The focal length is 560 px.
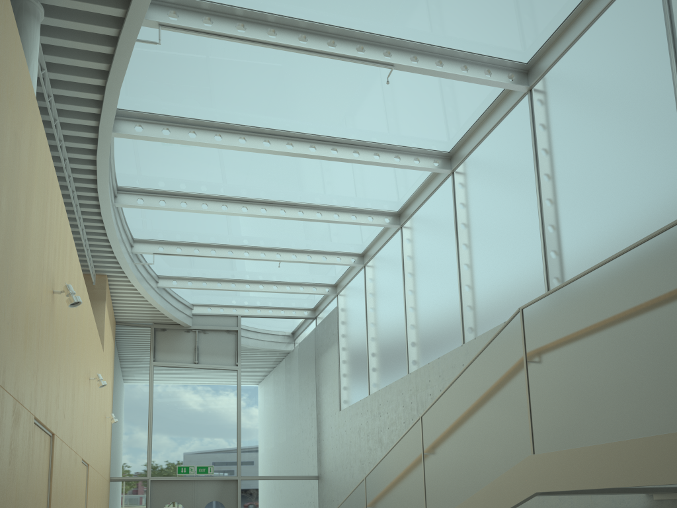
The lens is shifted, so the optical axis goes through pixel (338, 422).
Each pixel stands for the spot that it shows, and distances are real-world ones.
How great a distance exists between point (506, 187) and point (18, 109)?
5.24 metres

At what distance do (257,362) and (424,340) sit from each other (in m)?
6.00

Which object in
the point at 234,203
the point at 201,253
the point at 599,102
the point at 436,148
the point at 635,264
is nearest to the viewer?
the point at 635,264

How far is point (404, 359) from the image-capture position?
9.26 metres

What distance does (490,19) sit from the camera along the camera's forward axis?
5550 mm

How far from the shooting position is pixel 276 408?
13609 millimetres

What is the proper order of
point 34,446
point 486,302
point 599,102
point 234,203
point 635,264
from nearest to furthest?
point 635,264, point 34,446, point 599,102, point 486,302, point 234,203

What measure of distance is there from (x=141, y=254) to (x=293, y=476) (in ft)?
19.5

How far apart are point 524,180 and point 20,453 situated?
5.78 metres

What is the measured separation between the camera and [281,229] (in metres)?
9.74

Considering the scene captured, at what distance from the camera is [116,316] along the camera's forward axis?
40.3ft

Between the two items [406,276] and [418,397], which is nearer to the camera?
[418,397]

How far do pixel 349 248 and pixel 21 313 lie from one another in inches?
316

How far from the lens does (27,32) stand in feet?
13.7

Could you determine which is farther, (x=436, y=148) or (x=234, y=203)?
(x=234, y=203)

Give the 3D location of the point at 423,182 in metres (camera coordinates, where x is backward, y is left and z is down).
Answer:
(-8.54, -1.29, -3.65)

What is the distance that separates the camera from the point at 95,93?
5.43 meters

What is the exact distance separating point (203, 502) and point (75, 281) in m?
7.60

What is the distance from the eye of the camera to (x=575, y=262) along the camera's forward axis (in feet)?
18.3

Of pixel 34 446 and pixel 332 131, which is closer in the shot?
pixel 34 446

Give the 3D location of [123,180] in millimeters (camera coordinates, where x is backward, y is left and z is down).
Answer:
(-7851, 2999, -3371)

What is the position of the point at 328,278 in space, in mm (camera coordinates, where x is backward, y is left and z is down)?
(-12261, 224, -3129)

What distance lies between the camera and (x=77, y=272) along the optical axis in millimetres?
6014
